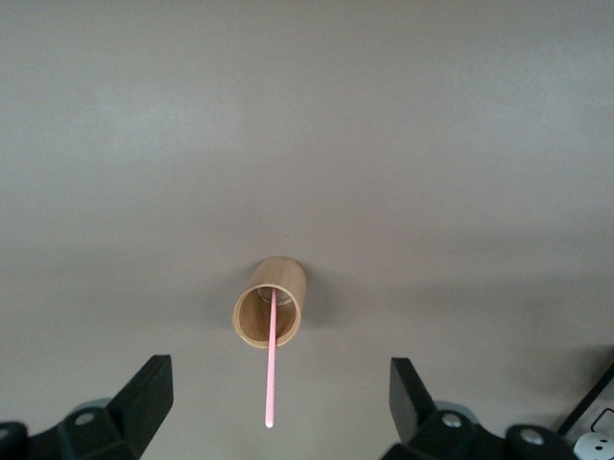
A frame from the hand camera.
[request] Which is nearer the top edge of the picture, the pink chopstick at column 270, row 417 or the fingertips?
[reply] The fingertips
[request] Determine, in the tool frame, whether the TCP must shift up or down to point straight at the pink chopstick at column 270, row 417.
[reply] Down
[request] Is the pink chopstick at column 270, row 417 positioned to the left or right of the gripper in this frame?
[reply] Left
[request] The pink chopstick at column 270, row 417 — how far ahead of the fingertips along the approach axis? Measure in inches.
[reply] 7.8 inches
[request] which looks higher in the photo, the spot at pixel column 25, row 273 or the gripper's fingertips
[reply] The spot at pixel column 25, row 273
